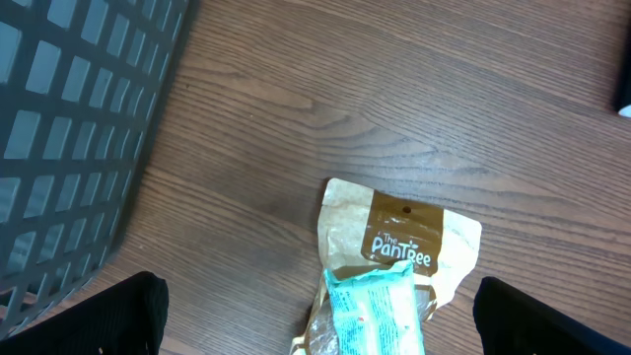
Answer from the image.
Input: Does the end effector have to travel left to line up with the brown snack bag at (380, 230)? (yes/no)
Output: No
Input: The brown snack bag — how far ahead of the fingertips along the approach axis?
Output: 0.165 metres
